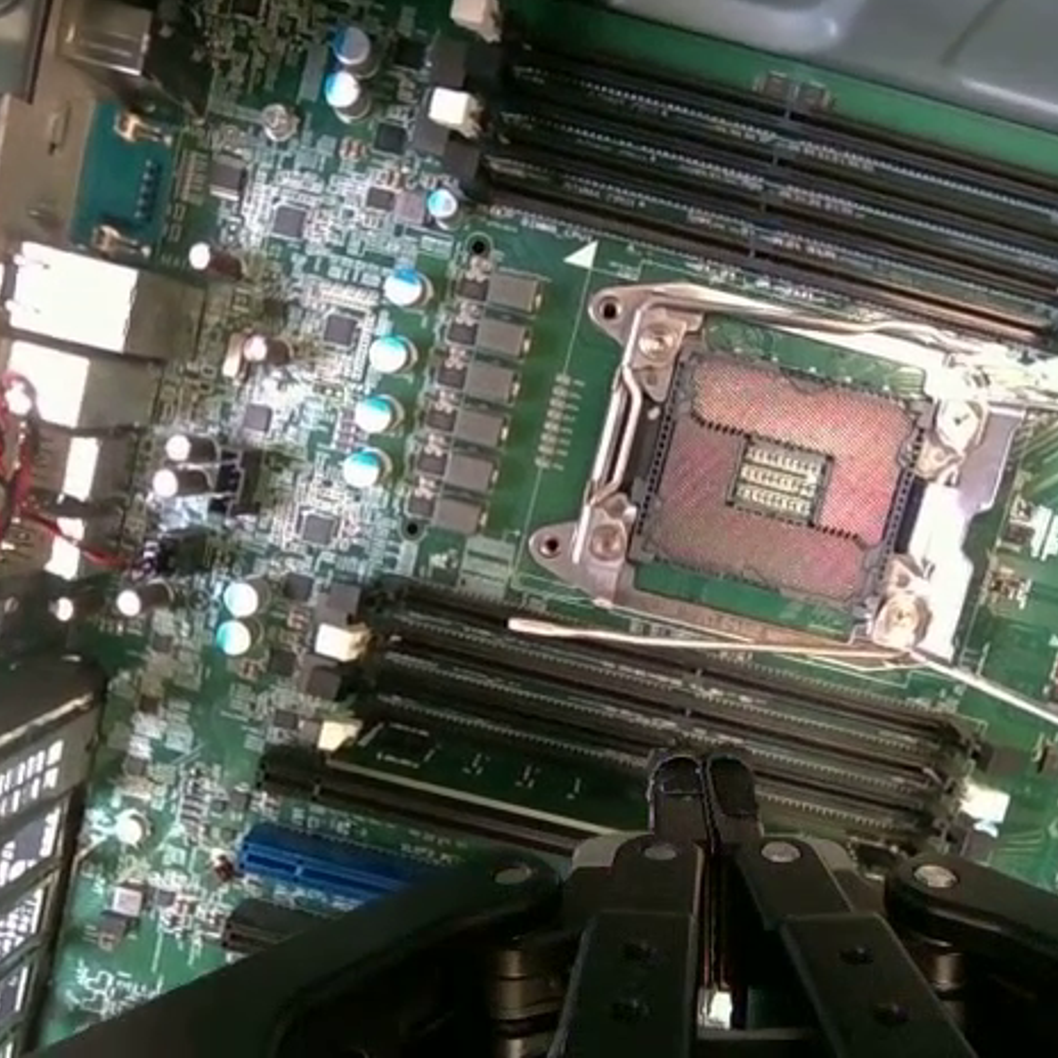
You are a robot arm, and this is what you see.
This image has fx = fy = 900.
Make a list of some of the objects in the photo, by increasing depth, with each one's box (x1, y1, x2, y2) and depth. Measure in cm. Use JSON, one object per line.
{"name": "blue-topped capacitor", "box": [331, 25, 379, 78], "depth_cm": 19.0}
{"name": "blue-topped capacitor", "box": [324, 71, 372, 123], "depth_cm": 19.1}
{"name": "blue-topped capacitor", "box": [426, 187, 461, 226], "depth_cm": 19.4}
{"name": "blue-topped capacitor", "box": [383, 267, 431, 308], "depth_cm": 19.4}
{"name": "blue-topped capacitor", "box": [367, 335, 417, 374], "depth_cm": 19.6}
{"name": "blue-topped capacitor", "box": [353, 394, 401, 436], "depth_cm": 19.8}
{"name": "blue-topped capacitor", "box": [342, 447, 392, 490], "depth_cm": 19.9}
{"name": "blue-topped capacitor", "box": [214, 620, 258, 657], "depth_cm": 20.4}
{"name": "black RAM slot", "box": [258, 746, 593, 855], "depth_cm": 20.6}
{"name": "black RAM slot", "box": [383, 581, 980, 757], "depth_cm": 20.6}
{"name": "blue expansion slot", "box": [237, 823, 429, 903], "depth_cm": 20.9}
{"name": "black RAM slot", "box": [381, 654, 939, 812], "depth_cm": 21.1}
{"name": "black RAM slot", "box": [221, 898, 326, 955], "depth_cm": 21.2}

